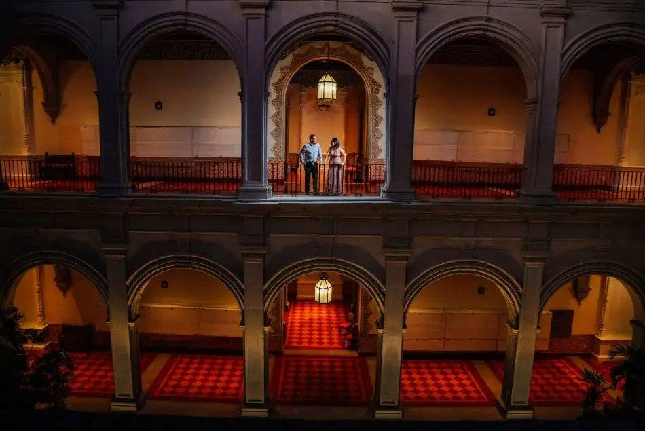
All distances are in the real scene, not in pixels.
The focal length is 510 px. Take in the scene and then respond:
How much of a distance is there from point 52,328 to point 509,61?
593 inches

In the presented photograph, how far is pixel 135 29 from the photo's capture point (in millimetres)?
10344

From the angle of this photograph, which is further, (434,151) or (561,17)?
(434,151)

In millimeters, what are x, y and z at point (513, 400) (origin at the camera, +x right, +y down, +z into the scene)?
(4278, 4133, 11320)

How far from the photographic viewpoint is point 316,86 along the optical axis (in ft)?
50.2

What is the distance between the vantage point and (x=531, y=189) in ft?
35.2

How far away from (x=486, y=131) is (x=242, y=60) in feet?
23.9

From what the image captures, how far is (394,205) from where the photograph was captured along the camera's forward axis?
10414 millimetres

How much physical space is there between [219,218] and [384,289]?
385cm

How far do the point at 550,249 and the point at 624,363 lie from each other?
273cm

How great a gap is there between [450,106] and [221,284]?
26.6ft

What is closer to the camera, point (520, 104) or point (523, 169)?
point (523, 169)

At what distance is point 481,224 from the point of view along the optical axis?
10758 mm

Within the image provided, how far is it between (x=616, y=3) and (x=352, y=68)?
671 cm

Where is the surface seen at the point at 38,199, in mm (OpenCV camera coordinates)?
(-5973, -343, 10633)

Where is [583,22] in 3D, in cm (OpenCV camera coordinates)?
(535, -397, 1038)

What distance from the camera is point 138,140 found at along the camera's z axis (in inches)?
554

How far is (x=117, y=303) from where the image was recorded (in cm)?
1105

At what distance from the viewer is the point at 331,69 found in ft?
50.1

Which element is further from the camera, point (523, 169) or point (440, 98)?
point (440, 98)

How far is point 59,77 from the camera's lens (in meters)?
13.9
